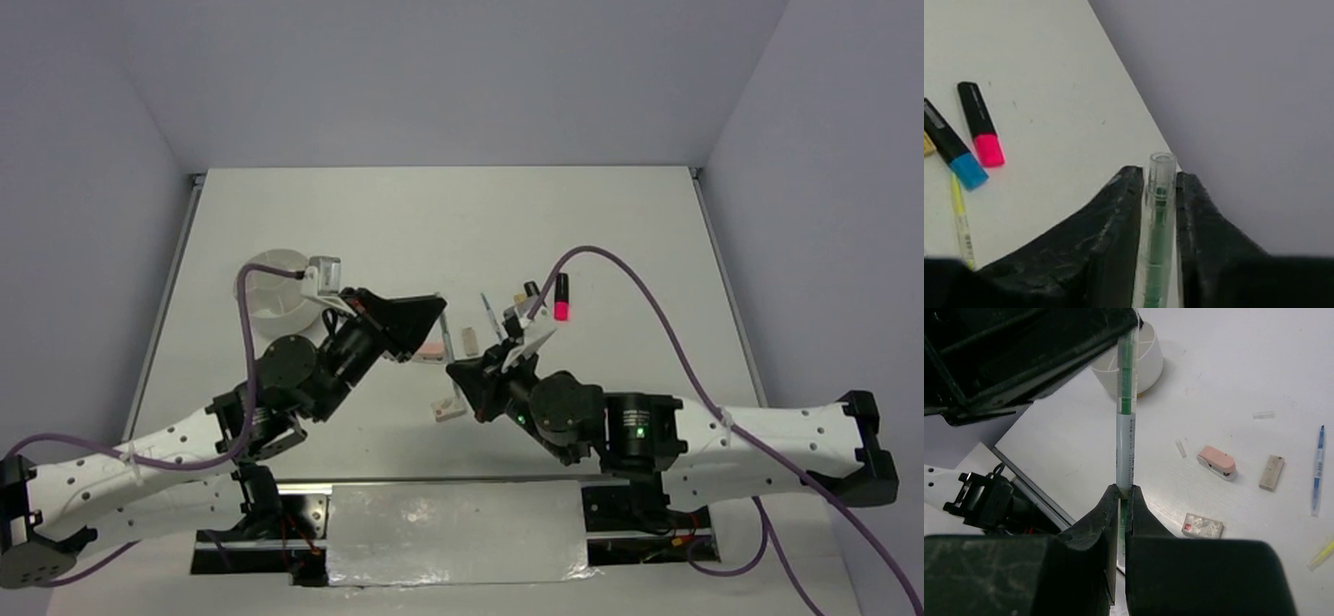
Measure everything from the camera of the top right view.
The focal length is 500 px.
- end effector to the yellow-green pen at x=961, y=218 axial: 14.8 cm
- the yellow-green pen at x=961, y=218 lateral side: left
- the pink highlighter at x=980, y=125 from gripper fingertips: 43.6 cm
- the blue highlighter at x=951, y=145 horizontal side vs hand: left
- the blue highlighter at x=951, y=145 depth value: 49.1 cm
